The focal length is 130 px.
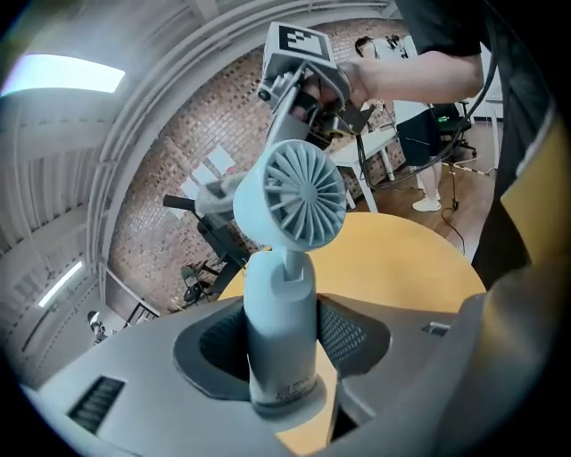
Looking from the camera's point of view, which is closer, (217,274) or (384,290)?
(384,290)

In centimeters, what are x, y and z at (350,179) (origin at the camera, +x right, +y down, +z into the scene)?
(87.9, -56.7, 157.6)

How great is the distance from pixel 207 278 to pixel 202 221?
2146 millimetres

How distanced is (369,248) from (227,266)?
1.78 meters

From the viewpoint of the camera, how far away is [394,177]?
1.65 m

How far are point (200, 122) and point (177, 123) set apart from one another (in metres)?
0.31

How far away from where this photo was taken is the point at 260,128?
127.4 cm

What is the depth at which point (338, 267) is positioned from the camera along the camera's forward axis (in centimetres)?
38.3

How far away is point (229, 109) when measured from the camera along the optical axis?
1151 millimetres

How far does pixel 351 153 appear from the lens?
1.15m

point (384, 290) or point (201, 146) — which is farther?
point (201, 146)

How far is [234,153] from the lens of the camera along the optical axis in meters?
1.37

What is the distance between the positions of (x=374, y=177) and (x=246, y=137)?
5.811 ft

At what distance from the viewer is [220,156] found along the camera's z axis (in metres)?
1.37

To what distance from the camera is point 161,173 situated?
135.0 centimetres

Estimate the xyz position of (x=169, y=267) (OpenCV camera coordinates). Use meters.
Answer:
(-2.045, 0.796, 2.007)
